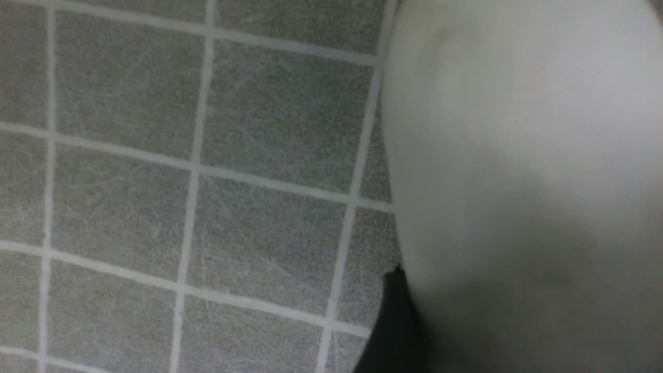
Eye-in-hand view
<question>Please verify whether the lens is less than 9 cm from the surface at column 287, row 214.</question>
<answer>no</answer>
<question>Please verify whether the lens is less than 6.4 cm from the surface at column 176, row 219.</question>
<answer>no</answer>
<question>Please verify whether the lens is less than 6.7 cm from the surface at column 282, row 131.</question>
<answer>no</answer>
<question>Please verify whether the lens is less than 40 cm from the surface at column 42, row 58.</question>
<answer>yes</answer>
